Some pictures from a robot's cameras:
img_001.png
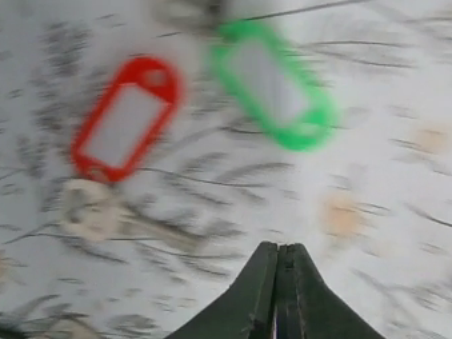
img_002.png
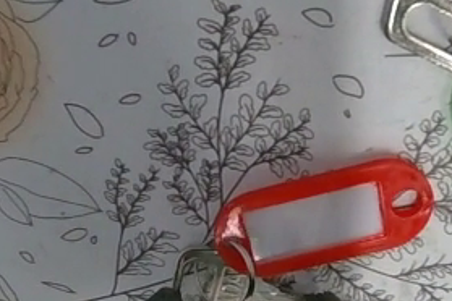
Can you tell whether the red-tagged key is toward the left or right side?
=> Right
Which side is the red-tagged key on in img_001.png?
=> Left
